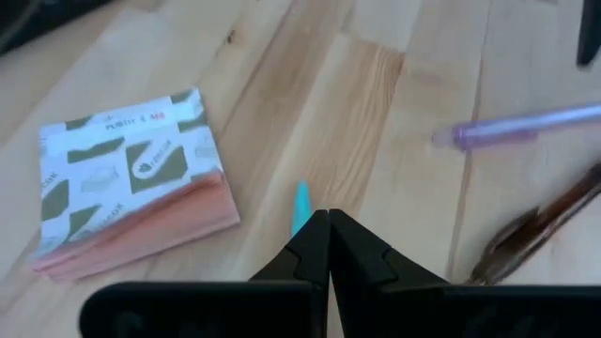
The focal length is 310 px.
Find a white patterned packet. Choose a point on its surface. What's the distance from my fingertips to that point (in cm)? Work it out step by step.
Where the fingertips would meet: at (330, 225), depth ≈ 11.0 cm
White patterned packet: at (132, 207), depth ≈ 12.6 cm
Forward = object depth − fingertip depth = 12.6 − 11.0 = 1.6 cm
Right of the fingertips ≈ -8.1 cm
Down from the fingertips ≈ -0.4 cm
Total distance = √(forward² + right² + down²) = √(1.6² + (-8.1)² + (-0.4)²) = 8.3 cm
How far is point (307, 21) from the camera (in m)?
0.189
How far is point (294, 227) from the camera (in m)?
0.135
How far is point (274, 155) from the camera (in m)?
0.151
